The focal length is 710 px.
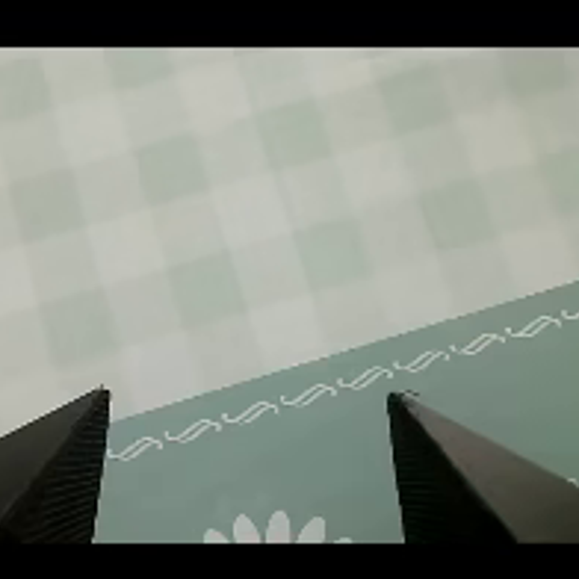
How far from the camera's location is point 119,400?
0.406 m

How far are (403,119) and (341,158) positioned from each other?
0.046m

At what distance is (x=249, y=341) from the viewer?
41.6 centimetres

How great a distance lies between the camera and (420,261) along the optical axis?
1.411 ft

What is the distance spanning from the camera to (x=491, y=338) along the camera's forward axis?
42.5 cm

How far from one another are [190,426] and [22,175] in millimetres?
184

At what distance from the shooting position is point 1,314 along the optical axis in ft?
1.349

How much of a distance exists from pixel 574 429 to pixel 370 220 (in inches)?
6.70

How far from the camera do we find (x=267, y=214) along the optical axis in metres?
0.430

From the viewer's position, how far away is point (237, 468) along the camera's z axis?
0.402 metres

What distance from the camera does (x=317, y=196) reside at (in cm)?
43.4

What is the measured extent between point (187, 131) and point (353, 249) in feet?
0.410

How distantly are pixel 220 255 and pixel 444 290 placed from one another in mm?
136

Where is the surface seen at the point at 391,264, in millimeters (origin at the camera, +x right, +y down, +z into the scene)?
(61, -15, 429)

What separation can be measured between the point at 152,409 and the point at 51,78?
215mm

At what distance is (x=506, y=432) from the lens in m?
0.415

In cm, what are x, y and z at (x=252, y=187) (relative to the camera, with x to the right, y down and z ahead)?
(-2.2, -6.2, 43.2)

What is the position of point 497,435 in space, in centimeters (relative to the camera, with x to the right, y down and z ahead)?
(12.0, 8.5, 41.4)
